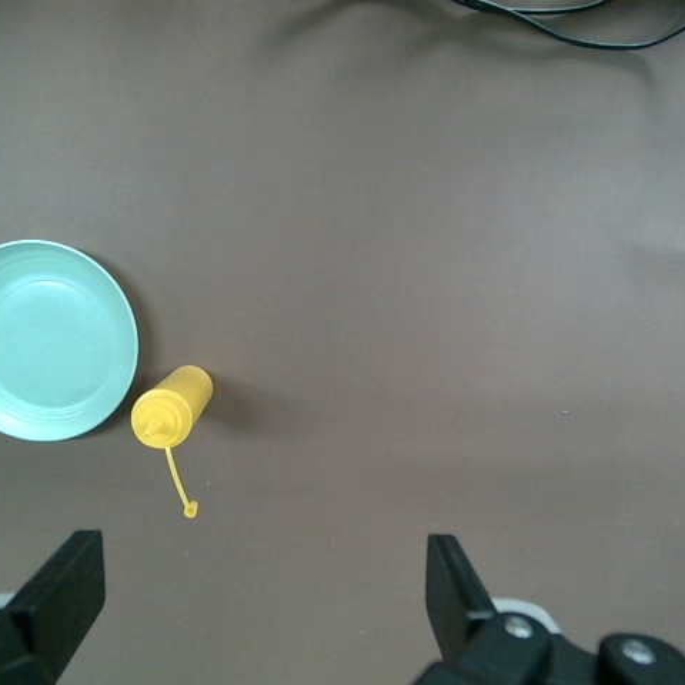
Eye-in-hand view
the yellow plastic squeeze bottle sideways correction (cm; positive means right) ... -9.4
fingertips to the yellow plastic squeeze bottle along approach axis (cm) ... 26.3
